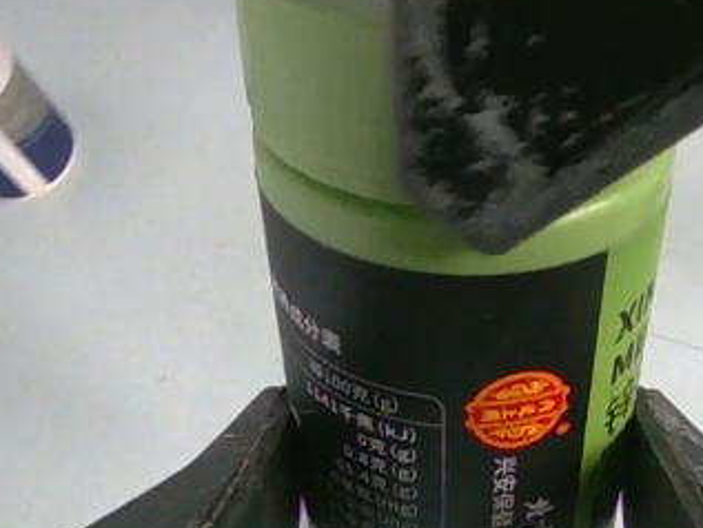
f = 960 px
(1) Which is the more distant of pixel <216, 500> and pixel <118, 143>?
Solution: pixel <118, 143>
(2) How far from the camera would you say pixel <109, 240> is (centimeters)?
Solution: 44.8
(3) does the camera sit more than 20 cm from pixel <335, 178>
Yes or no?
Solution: No.
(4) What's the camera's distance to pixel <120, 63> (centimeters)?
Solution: 50.1
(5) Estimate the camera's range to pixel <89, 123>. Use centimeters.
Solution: 48.5
